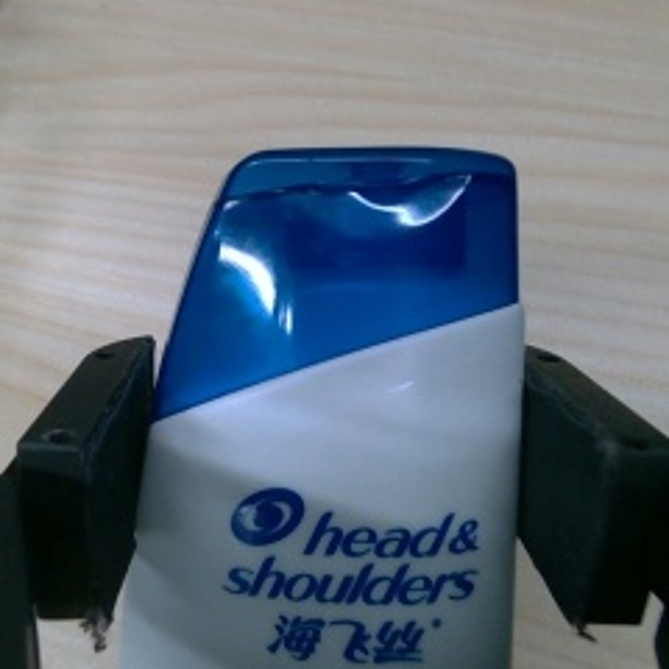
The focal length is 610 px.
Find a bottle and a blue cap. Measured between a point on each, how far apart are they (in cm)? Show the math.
Bottle: pixel (321, 558), depth: about 8.0 cm
Blue cap: pixel (355, 255), depth: about 8.3 cm
Gap across the image: about 4.1 cm
Depth gap = 8.3 - 8.0 = 0.3 cm
Distance = sqrt(gap across the image^2 + depth gap^2) = sqrt(4.1^2 + 0.3^2) = 4.1 cm
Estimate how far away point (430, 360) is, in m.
0.081
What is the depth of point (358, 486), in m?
0.079
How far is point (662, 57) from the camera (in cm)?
18.5
